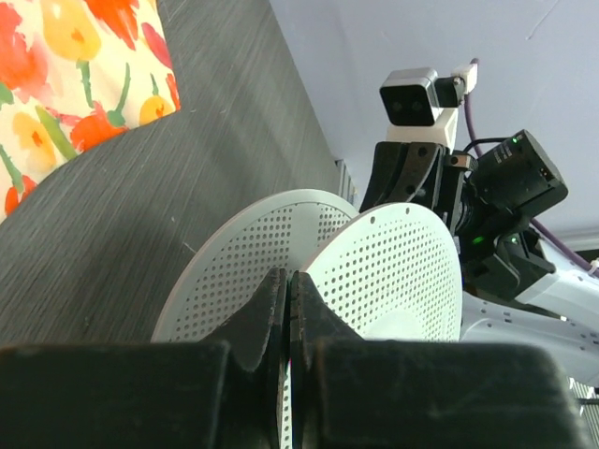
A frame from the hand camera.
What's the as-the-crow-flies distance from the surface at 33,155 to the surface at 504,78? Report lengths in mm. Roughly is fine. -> ~616 mm.
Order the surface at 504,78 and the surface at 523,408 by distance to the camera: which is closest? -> The surface at 523,408.
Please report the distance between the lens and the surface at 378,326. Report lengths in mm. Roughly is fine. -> ~191 mm.
